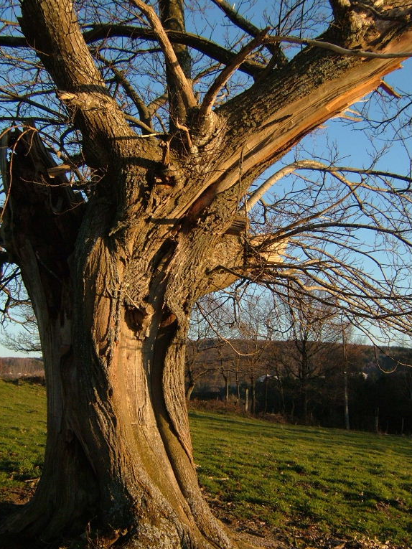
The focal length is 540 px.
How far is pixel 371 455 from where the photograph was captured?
47.6 ft

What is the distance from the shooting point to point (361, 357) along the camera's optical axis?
128 ft

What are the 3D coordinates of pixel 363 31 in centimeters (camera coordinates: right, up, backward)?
(144, 222, -498)

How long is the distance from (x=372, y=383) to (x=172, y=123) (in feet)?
110

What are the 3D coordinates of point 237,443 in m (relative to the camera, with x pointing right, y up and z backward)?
(0.87, -4.62, -14.48)

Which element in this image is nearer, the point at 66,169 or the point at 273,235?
the point at 66,169

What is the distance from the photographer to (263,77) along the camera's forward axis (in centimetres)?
522

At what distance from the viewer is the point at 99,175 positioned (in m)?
4.96

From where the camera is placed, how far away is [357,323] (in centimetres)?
609

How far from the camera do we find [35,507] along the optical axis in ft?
16.5

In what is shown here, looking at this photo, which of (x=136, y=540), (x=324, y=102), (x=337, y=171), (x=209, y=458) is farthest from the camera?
(x=209, y=458)

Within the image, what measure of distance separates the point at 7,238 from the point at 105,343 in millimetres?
1632

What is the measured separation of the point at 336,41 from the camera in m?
5.02

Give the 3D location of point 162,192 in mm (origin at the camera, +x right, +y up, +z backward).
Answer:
(-393, 738, -4861)

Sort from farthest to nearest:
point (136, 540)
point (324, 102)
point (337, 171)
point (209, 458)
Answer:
point (209, 458)
point (337, 171)
point (324, 102)
point (136, 540)

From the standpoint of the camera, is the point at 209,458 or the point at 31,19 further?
the point at 209,458

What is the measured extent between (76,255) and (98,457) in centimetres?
179

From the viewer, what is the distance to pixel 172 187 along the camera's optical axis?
16.0 feet

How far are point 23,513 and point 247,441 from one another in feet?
35.9

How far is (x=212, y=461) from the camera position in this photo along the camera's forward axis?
11114mm

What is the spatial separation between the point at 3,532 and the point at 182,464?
1.80m

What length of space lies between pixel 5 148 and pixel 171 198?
66.5 inches
